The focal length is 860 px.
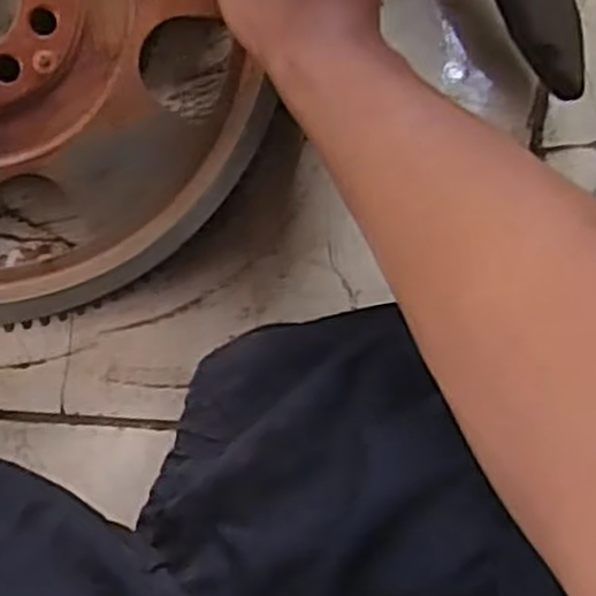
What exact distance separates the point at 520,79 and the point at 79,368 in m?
0.284

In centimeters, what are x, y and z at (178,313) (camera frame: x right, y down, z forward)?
(-6.6, 0.8, 46.1)

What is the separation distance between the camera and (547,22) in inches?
17.61

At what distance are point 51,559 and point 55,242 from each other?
0.537 ft

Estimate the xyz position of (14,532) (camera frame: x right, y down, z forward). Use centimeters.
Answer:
(-13.0, 10.7, 37.6)

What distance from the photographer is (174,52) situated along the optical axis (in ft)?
1.455

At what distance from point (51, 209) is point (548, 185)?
0.255 metres

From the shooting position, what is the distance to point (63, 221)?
442 mm

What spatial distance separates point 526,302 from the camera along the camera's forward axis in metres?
0.267

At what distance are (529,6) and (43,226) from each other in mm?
269

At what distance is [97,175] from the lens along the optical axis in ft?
1.378

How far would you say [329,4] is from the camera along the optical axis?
364 millimetres

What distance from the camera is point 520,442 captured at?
10.55 inches

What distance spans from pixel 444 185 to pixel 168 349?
206mm

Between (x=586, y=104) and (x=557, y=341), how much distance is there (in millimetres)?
278

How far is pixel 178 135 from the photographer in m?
0.431

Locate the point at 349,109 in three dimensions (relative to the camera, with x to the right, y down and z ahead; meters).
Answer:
(0.018, -0.074, 0.342)

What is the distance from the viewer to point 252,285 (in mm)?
471
